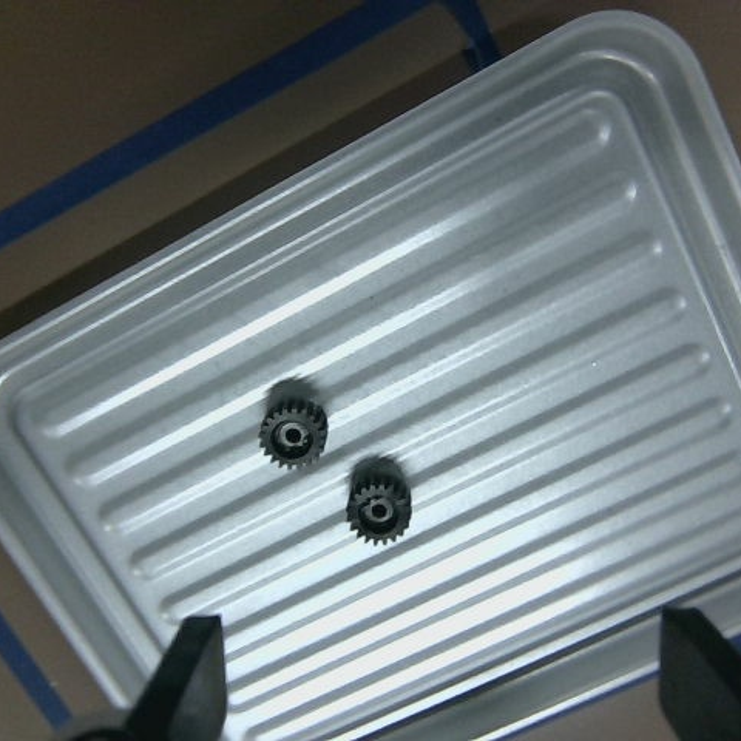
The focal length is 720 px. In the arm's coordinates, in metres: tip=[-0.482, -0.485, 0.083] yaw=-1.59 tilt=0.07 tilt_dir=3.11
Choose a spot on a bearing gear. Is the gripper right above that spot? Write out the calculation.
Bearing gear: pixel (294, 428)
Spot straight below the gripper: (420, 495)
Gap right in the picture ≈ -0.041 m
Gap up in the picture ≈ 0.026 m
Picture right, in the arm's axes = (cos(yaw), sin(yaw)) = (cos(-1.59), sin(-1.59)) = (-0.019, -1.000)
Picture up, in the arm's axes = (-sin(yaw), cos(yaw)) = (1.000, -0.019)
Move = gap right × picture right + gap up × picture up = -0.041 × (-0.019, -1.000) + 0.026 × (1.000, -0.019) = (0.027, 0.041) m
Goal = tip + move = (-0.482, -0.485) + (0.027, 0.041) = (-0.455, -0.444) m
Length of the move = √(0.027² + 0.041²) = 0.049 m
Lined up (within 0.02 m)? 0.049 ≥ 0.02, so no
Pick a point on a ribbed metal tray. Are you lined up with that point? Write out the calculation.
Ribbed metal tray: pixel (527, 289)
Spot straight below the gripper: (420, 495)
Gap right in the picture ≈ 0.035 m
Gap up in the picture ≈ 0.070 m
Picture right, in the arm's axes = (cos(yaw), sin(yaw)) = (cos(-1.59), sin(-1.59)) = (-0.019, -1.000)
Picture up, in the arm's axes = (-sin(yaw), cos(yaw)) = (1.000, -0.019)
Move = gap right × picture right + gap up × picture up = 0.035 × (-0.019, -1.000) + 0.070 × (1.000, -0.019) = (0.069, -0.036) m
Goal = tip + move = (-0.482, -0.485) + (0.069, -0.036) = (-0.413, -0.521) m
Length of the move = √(0.069² + (-0.036)²) = 0.078 m
Lined up (within 0.02 m)? 0.078 ≥ 0.02, so no
